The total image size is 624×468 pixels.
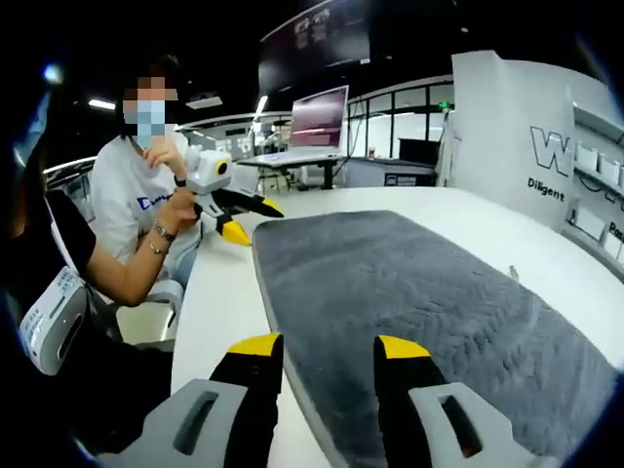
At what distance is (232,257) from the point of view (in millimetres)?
302

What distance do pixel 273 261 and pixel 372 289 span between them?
139 millimetres

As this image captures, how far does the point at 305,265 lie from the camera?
0.898 ft

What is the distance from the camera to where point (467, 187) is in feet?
7.037

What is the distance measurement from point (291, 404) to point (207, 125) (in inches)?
267.64

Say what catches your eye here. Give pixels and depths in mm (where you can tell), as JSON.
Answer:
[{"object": "seated person", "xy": [136, 205]}, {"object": "towel", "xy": [410, 283], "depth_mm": 238}, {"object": "laptop", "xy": [317, 121], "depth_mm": 654}, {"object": "table", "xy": [219, 292], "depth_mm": 226}]

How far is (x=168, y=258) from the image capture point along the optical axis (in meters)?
0.530

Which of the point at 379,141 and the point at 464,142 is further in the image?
the point at 379,141

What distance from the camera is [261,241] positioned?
1.117 ft

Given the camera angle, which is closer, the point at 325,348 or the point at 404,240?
the point at 325,348

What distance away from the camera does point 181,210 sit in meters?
0.327

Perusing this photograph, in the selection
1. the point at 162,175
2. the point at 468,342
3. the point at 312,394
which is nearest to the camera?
the point at 312,394

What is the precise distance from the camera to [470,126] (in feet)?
5.911

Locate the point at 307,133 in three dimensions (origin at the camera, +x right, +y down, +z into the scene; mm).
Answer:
(-60, -423, 709)

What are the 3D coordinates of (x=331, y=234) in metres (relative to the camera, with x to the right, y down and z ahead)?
(0.013, -0.016, 0.365)

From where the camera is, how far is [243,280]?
252 millimetres

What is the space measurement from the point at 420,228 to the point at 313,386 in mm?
373

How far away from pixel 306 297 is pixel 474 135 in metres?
2.862
